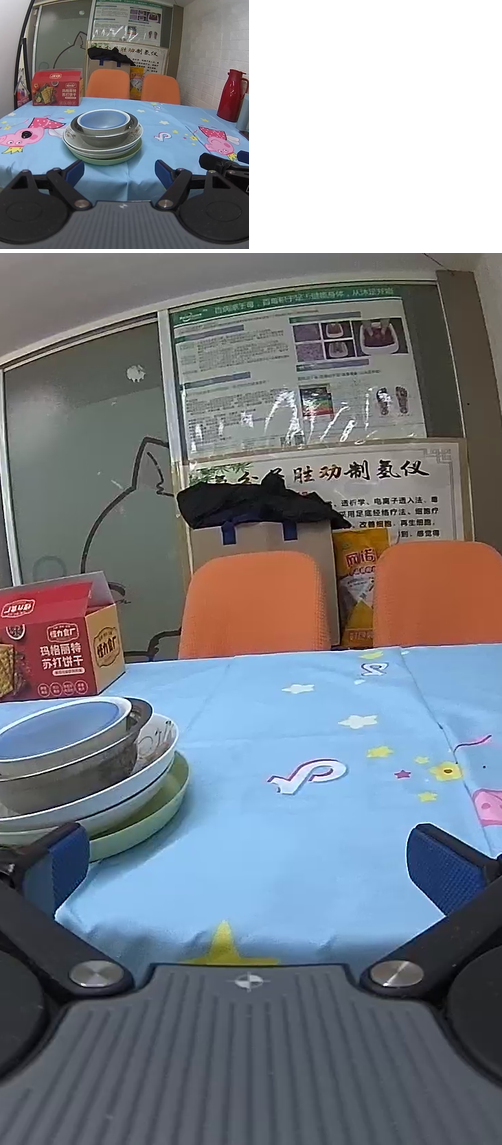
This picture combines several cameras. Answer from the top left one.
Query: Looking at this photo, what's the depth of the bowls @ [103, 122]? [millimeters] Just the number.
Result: 356
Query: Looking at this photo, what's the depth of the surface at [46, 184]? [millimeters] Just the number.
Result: 83
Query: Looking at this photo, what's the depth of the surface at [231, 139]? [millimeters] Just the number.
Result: 438
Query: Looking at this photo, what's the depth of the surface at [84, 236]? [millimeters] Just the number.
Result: 39
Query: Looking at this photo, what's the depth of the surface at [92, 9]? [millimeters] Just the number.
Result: 1242
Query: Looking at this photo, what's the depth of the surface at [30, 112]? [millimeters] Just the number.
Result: 487
